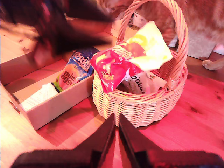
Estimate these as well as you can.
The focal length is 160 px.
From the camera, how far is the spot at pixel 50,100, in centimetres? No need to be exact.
Roughly 33 centimetres.
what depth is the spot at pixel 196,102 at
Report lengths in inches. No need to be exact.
Looks like 17 inches.
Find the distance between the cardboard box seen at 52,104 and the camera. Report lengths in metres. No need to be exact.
About 0.35 metres from the camera.
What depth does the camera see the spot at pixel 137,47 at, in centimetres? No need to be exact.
Roughly 23 centimetres.
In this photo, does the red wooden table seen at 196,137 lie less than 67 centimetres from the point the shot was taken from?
yes
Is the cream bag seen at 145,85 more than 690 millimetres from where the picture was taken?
no
